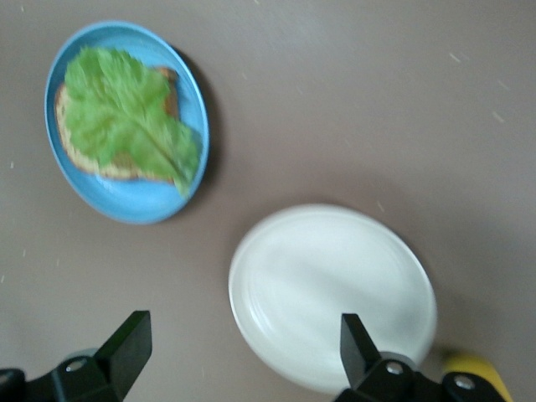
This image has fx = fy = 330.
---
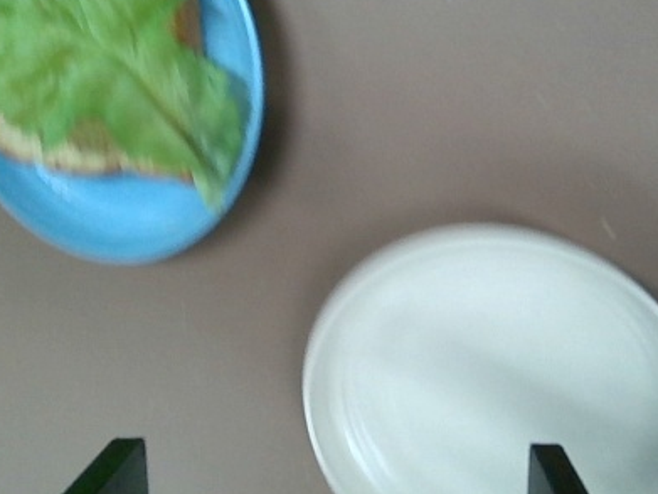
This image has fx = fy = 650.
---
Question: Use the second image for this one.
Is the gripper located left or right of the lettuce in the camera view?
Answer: Right

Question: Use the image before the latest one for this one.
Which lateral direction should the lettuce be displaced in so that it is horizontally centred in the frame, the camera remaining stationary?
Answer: Right

